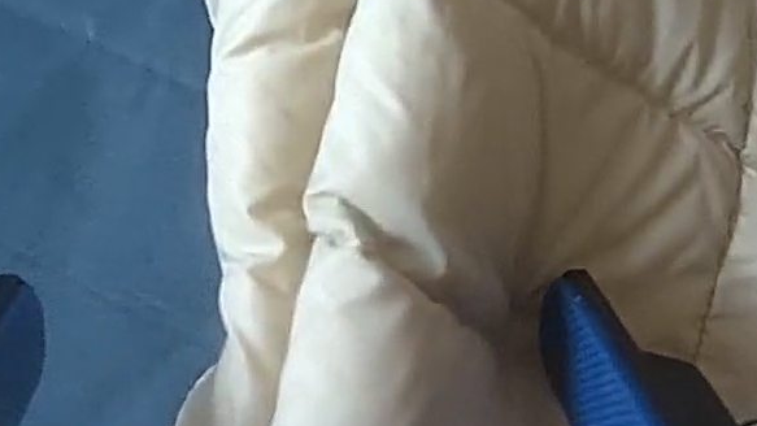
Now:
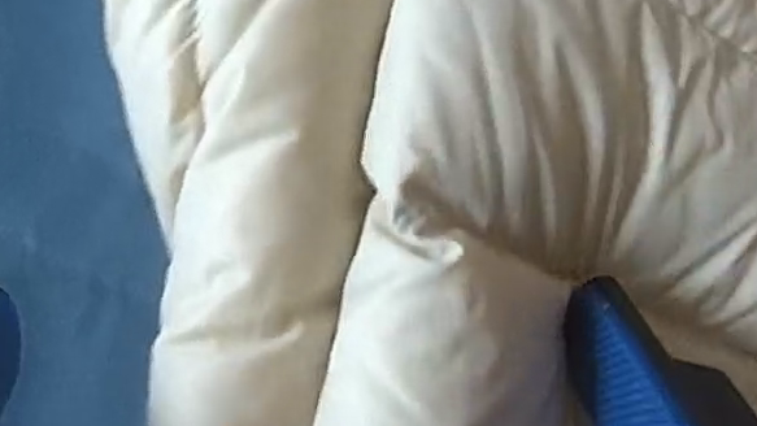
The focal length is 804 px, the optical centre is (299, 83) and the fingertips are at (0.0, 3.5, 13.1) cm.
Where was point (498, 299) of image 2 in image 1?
[464, 13]
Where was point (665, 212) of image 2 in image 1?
out of view
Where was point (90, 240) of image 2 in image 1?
[143, 31]
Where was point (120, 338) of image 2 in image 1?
[168, 111]
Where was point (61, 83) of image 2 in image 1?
out of view
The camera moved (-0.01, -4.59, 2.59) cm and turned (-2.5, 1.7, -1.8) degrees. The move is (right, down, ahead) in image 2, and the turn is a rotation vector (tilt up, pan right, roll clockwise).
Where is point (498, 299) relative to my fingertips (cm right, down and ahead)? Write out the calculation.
Match in image 1: (464, 13)
Lens distortion: small
With the camera's turn undone = (464, 13) rotated by (2.5, -1.7, 1.8) degrees = (443, -17)
Parallax in y = -17 − 299 = -316 px
Pixels from centre = -17 − 83 = -100 px
Depth = (focal length × move down − pixels from centre × move ahead) ÷ parallax = (804 × (-4.59) − (-100) × 2.59) ÷ (-316) = (-3690.36 − (-259)) ÷ (-316) = -3431.36 ÷ (-316) = 10.9 cm
Right of the camera ≈ 2.8 cm
Down from the camera ≈ 3.1 cm
From the fingertips = (right, down, depth) − fingertips = (2.8, 3.1, 10.9) − (0.0, 3.5, 13.1) = (2.8, -0.4, -2.2) cm
Between the fingers? maybe
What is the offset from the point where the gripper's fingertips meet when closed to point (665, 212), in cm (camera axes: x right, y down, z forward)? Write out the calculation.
Match in image 1: out of view, so can't triangulate
Estimated depth ≈ 11.7 cm
Right of the camera ≈ 5.8 cm
Down from the camera ≈ 2.0 cm
From the fingertips = (right, down, depth) − fingertips = (5.8, 2.0, 11.7) − (0.0, 3.5, 13.1) = (5.8, -1.5, -1.4) cm
Between the fingers? no
